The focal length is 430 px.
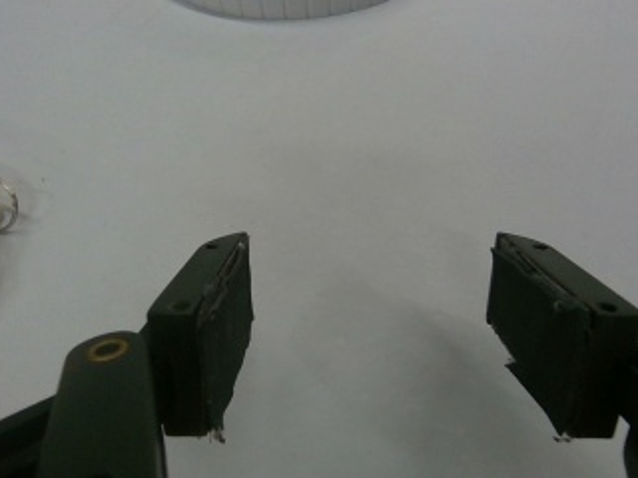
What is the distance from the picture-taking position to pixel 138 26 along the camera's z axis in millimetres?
200

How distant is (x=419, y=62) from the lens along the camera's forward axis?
0.587 feet

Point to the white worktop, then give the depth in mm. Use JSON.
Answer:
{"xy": [391, 150], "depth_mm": 156}

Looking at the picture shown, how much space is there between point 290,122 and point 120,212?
0.224ft

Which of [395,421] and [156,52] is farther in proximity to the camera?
[156,52]

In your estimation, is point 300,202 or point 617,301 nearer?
point 617,301

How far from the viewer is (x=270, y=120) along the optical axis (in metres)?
0.166

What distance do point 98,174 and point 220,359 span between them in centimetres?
11.1

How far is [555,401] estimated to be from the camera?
72mm

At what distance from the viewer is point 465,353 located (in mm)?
118

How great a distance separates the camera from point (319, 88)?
0.174m

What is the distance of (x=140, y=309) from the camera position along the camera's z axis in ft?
0.426

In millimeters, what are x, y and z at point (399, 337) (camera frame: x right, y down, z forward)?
(23, 28, 122)

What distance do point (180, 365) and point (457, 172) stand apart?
11.6 centimetres

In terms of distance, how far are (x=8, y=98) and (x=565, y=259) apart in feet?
0.684

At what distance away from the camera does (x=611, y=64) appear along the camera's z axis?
0.174 metres

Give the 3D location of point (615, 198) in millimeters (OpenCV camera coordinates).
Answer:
(100, -14, 141)

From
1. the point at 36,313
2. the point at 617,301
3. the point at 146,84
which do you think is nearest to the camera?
the point at 617,301
